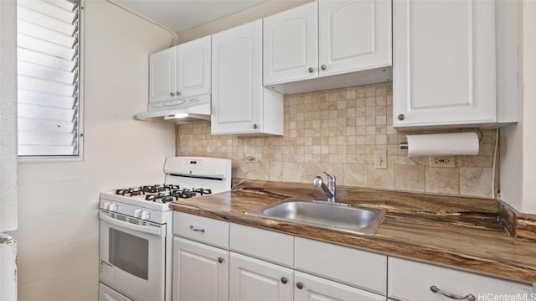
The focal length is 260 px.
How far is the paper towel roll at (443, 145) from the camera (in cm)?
127.7
